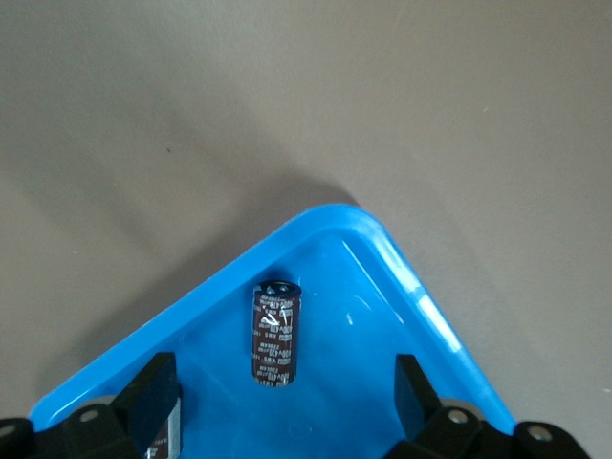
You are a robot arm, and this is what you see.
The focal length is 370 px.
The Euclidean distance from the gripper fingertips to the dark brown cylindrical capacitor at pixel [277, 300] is 5.8 cm.
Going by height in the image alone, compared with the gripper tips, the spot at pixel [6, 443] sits lower.
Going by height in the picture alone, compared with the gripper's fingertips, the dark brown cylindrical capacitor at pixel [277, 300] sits higher.
